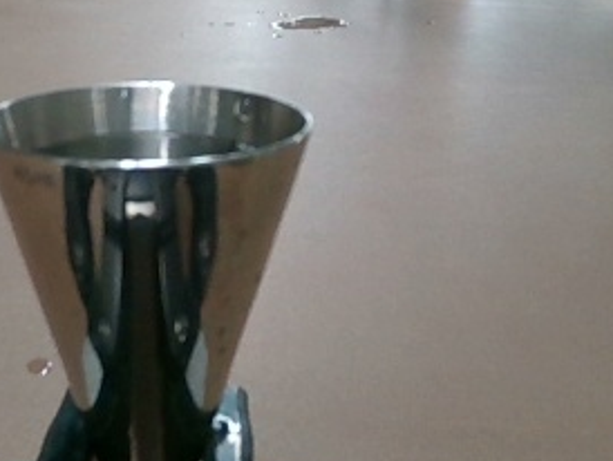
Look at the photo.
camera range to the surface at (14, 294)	33 centimeters
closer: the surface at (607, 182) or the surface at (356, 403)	the surface at (356, 403)
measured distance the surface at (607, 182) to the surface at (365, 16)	49 centimeters
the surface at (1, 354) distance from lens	29 centimeters
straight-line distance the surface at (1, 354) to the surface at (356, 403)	12 centimeters
